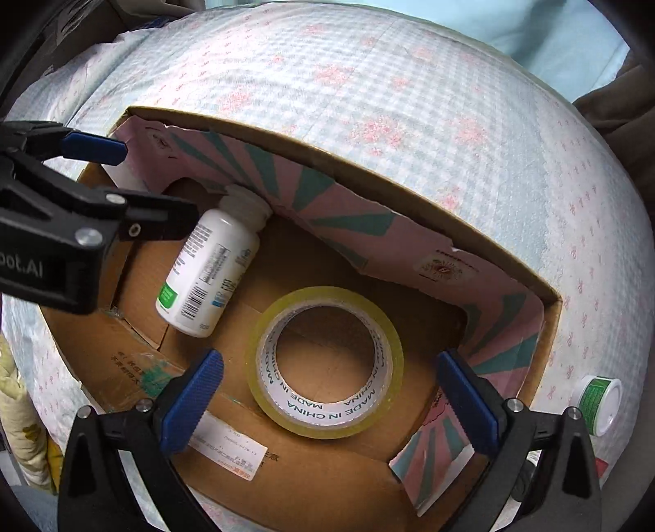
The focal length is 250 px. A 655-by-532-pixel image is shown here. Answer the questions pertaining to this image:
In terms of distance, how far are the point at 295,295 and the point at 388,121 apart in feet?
0.63

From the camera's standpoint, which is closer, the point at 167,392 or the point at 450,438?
the point at 167,392

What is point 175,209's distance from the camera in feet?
0.28

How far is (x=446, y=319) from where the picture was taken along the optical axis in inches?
6.82

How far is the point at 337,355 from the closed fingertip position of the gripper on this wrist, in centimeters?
4.9

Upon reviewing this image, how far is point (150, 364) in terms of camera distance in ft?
0.47

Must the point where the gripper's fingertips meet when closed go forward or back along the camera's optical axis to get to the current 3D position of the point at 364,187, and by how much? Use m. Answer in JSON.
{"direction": "back", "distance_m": 0.030}

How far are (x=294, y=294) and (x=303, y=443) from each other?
0.10m

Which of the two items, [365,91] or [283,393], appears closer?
[283,393]

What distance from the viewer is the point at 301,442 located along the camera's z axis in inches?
5.76

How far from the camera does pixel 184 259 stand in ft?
0.48

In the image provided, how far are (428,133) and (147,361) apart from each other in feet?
1.03

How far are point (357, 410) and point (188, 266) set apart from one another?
14.1cm

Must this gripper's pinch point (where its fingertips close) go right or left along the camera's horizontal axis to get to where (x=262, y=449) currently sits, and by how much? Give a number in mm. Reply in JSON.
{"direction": "left", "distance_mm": 41}

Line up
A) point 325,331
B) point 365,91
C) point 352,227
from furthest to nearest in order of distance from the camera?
point 365,91
point 325,331
point 352,227

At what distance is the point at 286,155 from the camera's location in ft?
0.34

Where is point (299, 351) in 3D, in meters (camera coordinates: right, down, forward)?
(-0.021, 0.051, 0.176)

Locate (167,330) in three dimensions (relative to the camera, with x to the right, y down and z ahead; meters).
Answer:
(-0.139, 0.044, 0.182)

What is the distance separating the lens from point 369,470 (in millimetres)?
140

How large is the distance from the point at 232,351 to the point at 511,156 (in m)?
0.34

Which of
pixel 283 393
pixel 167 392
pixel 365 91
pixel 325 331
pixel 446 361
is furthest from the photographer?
pixel 365 91

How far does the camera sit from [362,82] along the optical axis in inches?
8.52

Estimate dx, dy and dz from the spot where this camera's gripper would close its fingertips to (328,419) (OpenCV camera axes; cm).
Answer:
(-0.1, 5.2, 1.3)

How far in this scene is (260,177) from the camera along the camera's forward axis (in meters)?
0.14

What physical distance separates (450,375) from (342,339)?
0.09 metres

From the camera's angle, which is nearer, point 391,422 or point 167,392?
point 167,392

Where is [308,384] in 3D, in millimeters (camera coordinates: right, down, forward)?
(-14, 76, 172)
